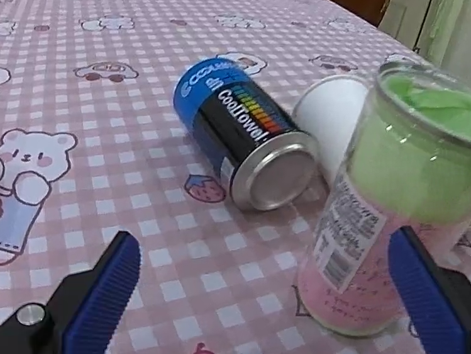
Because of the white paper cup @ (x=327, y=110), which side of the frame is the safe lane, right or left?
Answer: Left
Compared with panning right, does panning the camera left carry less or more chance of the white paper cup blocking the middle of the view?
Answer: Less
